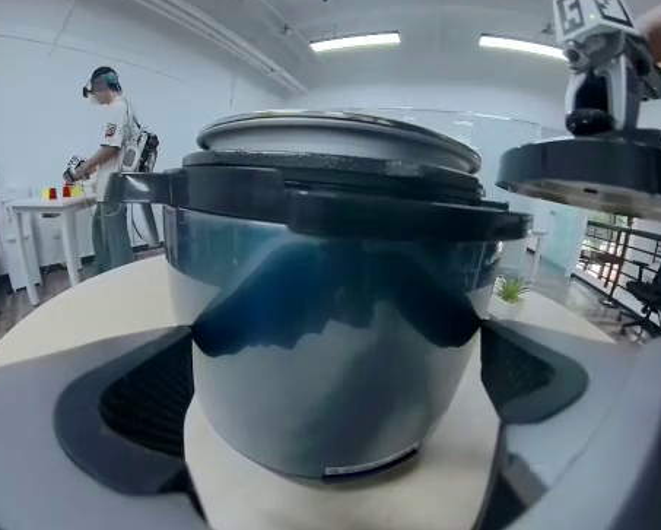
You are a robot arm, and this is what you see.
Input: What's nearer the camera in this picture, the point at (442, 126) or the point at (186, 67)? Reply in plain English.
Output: The point at (186, 67) is nearer.
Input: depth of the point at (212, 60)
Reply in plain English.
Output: Somewhere near 216 cm.
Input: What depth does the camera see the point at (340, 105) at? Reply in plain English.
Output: About 345 cm from the camera.
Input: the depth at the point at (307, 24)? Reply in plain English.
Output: 231 cm, roughly.
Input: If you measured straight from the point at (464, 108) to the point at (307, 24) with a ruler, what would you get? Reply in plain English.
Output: Estimated: 304 cm.
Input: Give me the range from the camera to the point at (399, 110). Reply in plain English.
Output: Approximately 306 cm.
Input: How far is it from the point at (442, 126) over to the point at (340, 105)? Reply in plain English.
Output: It's about 194 cm.
